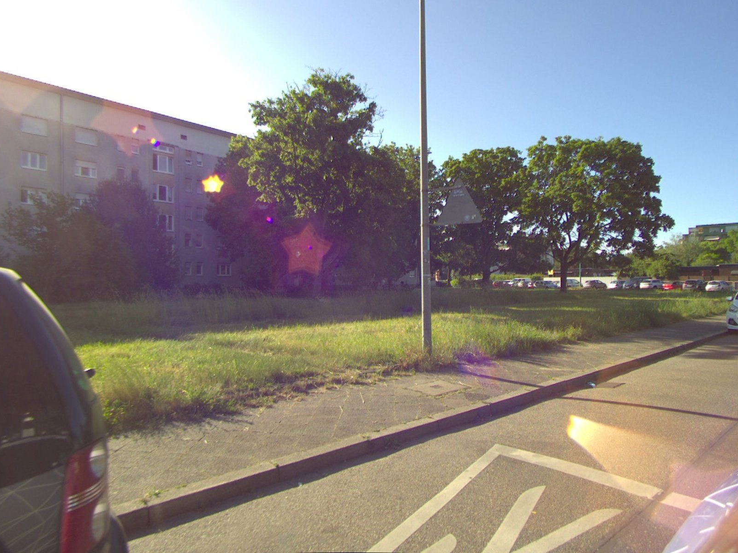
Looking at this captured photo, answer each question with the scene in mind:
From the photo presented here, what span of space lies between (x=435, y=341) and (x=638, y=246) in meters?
35.8

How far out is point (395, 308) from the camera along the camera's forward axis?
18.4 m

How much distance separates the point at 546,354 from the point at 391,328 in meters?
3.78

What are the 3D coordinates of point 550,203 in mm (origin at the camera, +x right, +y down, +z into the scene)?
(15751, -6090, 40482)

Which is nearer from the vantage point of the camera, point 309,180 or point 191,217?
point 309,180

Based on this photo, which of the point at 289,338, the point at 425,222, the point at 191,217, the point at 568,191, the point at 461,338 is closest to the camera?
the point at 425,222

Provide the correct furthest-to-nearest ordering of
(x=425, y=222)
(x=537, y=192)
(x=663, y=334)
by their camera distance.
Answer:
1. (x=537, y=192)
2. (x=663, y=334)
3. (x=425, y=222)

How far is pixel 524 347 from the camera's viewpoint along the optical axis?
957 centimetres

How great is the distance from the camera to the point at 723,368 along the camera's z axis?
26.3 ft

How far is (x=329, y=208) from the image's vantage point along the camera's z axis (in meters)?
26.6

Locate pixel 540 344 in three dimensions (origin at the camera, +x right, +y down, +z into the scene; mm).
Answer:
(3624, 1400, 9881)

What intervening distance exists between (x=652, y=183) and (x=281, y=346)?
3763 cm

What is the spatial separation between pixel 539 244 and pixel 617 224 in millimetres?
6286

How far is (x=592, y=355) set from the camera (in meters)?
9.04

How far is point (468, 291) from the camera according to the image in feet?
80.6

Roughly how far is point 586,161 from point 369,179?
21.1 metres

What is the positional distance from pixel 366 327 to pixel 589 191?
35.4 meters

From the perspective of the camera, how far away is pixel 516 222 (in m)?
53.3

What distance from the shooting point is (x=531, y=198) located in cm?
4133

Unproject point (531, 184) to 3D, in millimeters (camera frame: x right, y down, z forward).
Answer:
(14476, -7924, 41578)

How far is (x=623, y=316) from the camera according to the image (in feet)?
45.3

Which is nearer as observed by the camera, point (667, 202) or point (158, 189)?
point (667, 202)

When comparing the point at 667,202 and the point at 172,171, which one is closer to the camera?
the point at 667,202
